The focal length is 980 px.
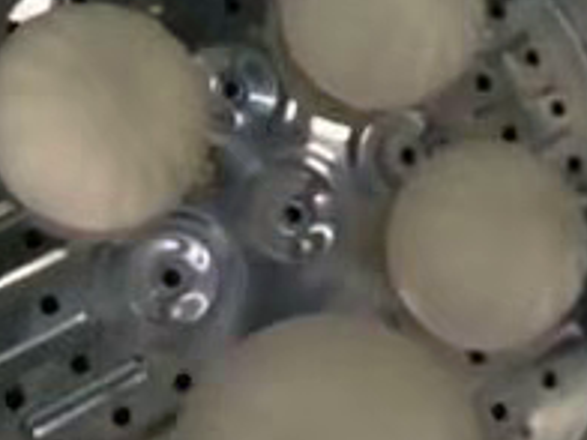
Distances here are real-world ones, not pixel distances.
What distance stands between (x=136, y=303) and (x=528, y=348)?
0.485 ft

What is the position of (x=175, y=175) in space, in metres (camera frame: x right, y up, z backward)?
(-0.039, 0.015, -0.326)

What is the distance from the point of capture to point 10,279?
339 mm

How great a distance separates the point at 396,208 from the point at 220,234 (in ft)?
0.216

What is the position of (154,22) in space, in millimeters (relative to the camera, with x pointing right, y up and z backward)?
(-47, 66, -332)

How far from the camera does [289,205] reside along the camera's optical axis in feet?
1.205

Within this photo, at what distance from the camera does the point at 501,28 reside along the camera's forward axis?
0.393 metres

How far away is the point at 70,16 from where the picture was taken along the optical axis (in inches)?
12.69

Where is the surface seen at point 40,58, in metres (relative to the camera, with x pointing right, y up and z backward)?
(-0.080, 0.051, -0.312)

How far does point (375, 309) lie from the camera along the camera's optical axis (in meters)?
0.369

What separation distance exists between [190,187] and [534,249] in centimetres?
12.0

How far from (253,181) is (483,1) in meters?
0.106

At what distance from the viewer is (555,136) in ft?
1.290

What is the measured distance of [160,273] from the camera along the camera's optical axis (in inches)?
13.85

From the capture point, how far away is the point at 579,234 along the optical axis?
0.344 m

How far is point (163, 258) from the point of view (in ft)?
1.157
